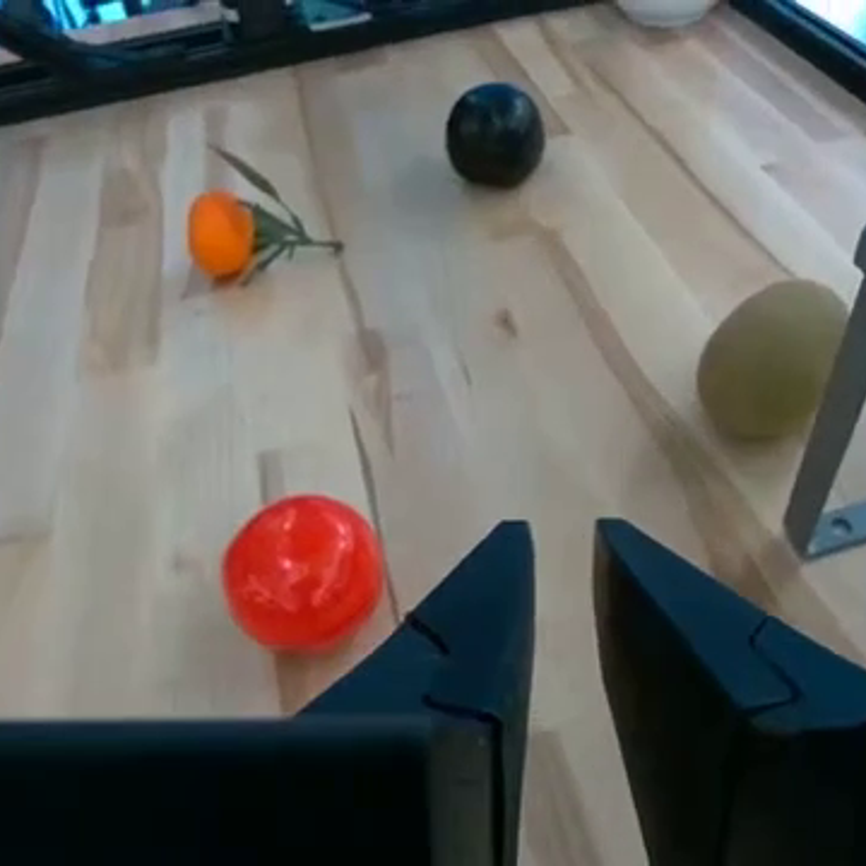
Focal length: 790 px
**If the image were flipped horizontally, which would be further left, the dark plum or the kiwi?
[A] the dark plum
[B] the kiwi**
[B] the kiwi

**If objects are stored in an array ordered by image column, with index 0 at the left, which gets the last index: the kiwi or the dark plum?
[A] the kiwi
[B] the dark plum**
[A] the kiwi

